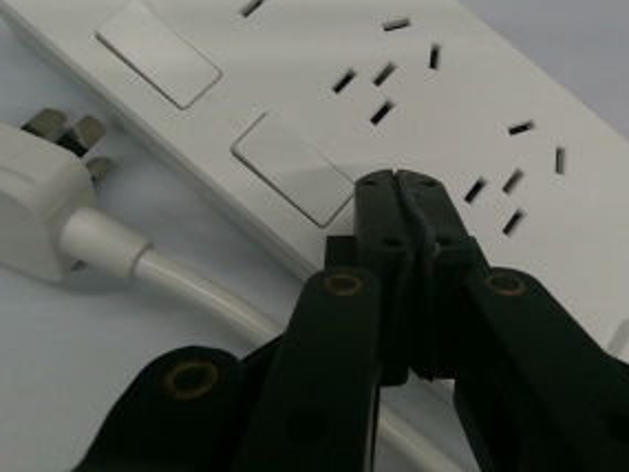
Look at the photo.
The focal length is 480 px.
the rocker switch end-to-end length (inches) = 1
camera depth of the rocker switch (inches) = 4
the white power strip depth (inches) = 5
